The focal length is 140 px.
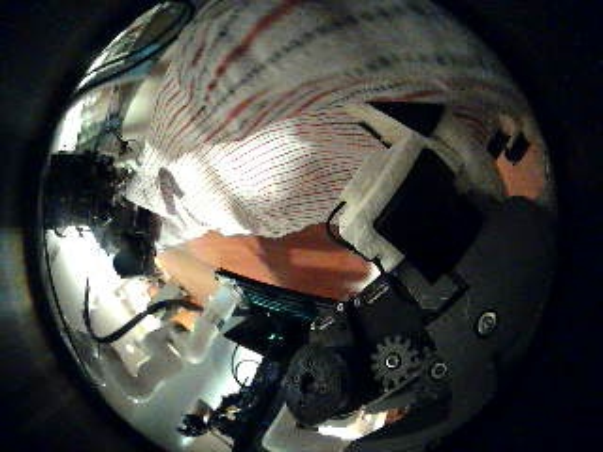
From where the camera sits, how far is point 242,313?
1.696 feet

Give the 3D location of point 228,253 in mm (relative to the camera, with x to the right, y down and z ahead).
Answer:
(-152, 69, 297)

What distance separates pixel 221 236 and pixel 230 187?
5.96 inches

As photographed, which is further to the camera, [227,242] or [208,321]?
[208,321]

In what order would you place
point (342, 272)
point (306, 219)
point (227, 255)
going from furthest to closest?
point (227, 255) → point (342, 272) → point (306, 219)

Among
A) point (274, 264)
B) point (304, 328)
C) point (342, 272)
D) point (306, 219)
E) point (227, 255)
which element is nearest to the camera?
point (306, 219)

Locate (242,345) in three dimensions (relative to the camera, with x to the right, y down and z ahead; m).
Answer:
(-0.195, 0.441, 0.385)

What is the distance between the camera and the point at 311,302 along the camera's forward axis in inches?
15.02

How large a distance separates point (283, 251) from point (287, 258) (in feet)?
0.055

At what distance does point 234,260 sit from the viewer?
304 mm

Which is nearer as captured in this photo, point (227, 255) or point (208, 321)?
point (227, 255)

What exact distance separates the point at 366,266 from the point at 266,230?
0.155 meters

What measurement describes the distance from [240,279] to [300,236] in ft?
1.236

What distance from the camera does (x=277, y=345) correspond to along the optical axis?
1.249 ft

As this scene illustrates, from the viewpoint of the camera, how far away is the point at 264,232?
0.636 feet

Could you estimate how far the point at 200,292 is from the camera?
127.53 inches

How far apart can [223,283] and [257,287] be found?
16.9cm

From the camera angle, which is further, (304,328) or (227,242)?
(304,328)

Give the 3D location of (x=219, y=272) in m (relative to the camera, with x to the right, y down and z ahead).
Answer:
(-0.303, 0.196, 0.500)

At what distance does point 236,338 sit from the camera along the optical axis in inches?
16.54

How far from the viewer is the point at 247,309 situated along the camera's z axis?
0.542 metres

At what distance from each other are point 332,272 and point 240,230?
0.526ft

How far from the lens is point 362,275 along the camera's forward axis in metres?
0.204
